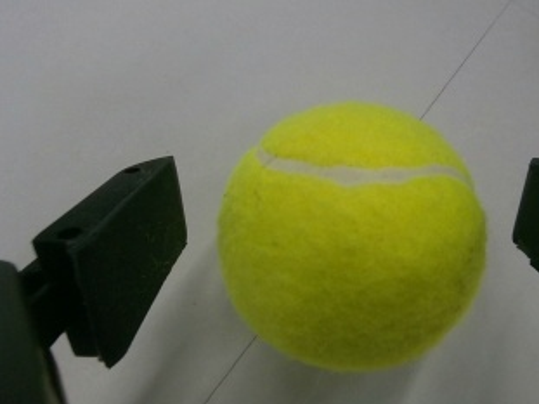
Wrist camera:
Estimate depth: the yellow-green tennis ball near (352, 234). 0.070 meters
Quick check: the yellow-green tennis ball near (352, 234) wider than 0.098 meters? Nope
